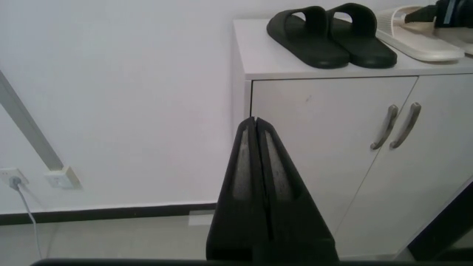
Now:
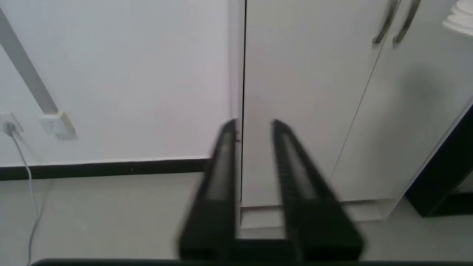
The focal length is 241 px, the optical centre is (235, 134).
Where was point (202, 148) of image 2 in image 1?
[205, 194]
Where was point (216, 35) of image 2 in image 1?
[219, 103]
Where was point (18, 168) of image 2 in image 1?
[21, 215]
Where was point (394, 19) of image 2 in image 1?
[393, 131]
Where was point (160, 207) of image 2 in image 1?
[163, 253]
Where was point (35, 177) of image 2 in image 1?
[39, 222]
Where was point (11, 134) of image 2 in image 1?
[16, 188]
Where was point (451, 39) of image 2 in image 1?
[445, 141]
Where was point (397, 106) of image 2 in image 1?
[394, 190]
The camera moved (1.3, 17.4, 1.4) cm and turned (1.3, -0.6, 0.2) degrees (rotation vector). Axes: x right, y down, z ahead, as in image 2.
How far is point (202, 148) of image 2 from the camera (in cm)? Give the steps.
Match in image 1: (205, 194)
Lens distortion: small
Corrected for the turn = (205, 194) rotated by (-1.3, 0.6, -0.2) degrees = (208, 200)
Shift in y = 200 - 148 = 52 px
Pixels from centre = 200 - 134 = 66 px
Depth = (focal length * move down - pixels from centre * move ahead) / shift = (241 * 17.4 - 66 * 1.4) / 52 = (4193.4 - 92.4) / 52 = 4101 / 52 = 78.9 cm
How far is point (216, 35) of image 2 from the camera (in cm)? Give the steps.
Match in image 1: (219, 103)
Lens distortion: small
Corrected for the turn = (219, 103) rotated by (-1.3, 0.6, -0.2) degrees = (221, 109)
Shift in y = 109 - 35 = 74 px
Pixels from centre = 109 - 134 = -25 px
Depth = (focal length * move down - pixels from centre * move ahead) / shift = (241 * 17.4 - (-25) * 1.4) / 74 = (4193.4 - (-35)) / 74 = 4228.4 / 74 = 57.1 cm
